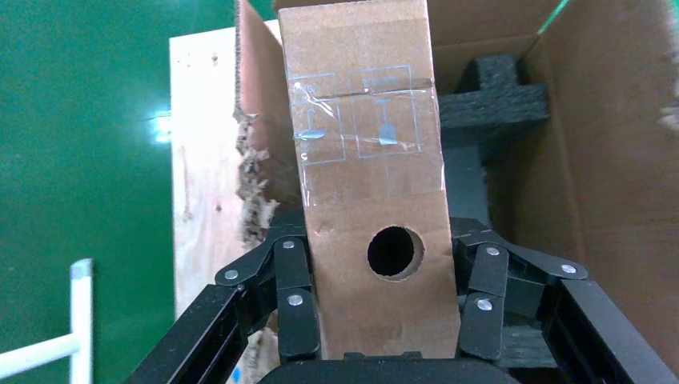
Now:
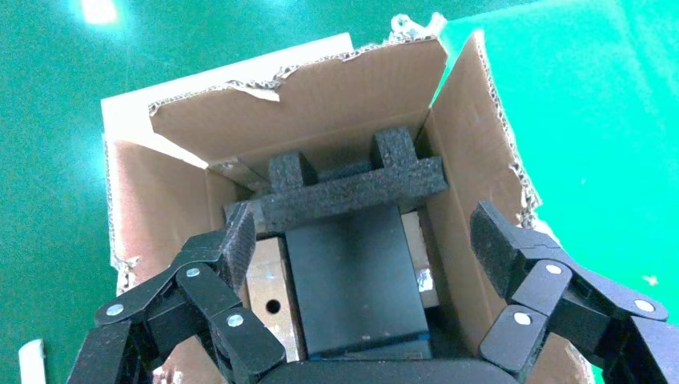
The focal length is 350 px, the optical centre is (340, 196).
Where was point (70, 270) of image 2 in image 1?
[122, 197]
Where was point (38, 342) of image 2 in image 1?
[88, 260]
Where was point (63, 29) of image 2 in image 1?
out of view
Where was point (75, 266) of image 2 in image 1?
[128, 193]
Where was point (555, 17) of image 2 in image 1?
out of view
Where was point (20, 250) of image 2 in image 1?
[79, 174]
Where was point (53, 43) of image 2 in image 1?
out of view
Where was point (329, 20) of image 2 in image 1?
out of view
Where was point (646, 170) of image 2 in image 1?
out of view
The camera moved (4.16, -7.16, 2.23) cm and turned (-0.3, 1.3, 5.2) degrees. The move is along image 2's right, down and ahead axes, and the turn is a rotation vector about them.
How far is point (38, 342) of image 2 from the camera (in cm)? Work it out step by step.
Same point in image 1: (88, 260)
Lens distortion: small
With the camera's turn undone = (88, 260) rotated by (0.3, -1.3, -5.2) degrees = (83, 282)
Disparity in y = 282 - 342 = -60 px
Pixels from centre = 282 - 196 = 86 px
Depth = (focal length · move down - pixels from centre · move ahead) / disparity = (350 · (-7.16) - 86 · 2.23) / (-60) = (-2506 - 191.78) / (-60) = -2697.78 / (-60) = 45.0 cm
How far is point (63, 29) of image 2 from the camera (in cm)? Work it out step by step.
Same point in image 1: out of view, so can't triangulate
Estimated depth ≈ 46.9 cm
